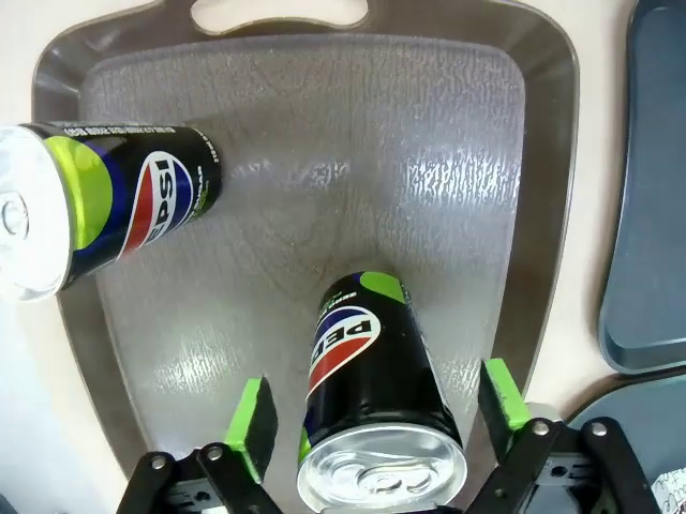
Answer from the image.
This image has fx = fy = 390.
From the point at x=612, y=154, how far is the upright Pepsi can at x=370, y=402? Answer in a sentence. The direct distance between the point at x=612, y=154 and the upright Pepsi can at x=370, y=402 works out to 19 cm.
In terms of depth, which comes first from the camera: the point at x=72, y=310 or the upright Pepsi can at x=370, y=402? Answer in a sentence. Comparing how far the point at x=72, y=310 and the upright Pepsi can at x=370, y=402 are from the camera, the nearer is the upright Pepsi can at x=370, y=402.
Say whether the point at x=273, y=71 is located less than 35 cm from the camera that shot this. Write 1 for yes and 0 for no. 1
Figure out whether the point at x=594, y=299 or the point at x=612, y=154 is nearer the camera. Answer in a sentence. Checking the point at x=612, y=154 against the point at x=594, y=299, the one with less depth is the point at x=612, y=154.
How far away from the viewer does the point at x=123, y=239 sit? Answer in a sentence. The point at x=123, y=239 appears at a camera distance of 11 cm.
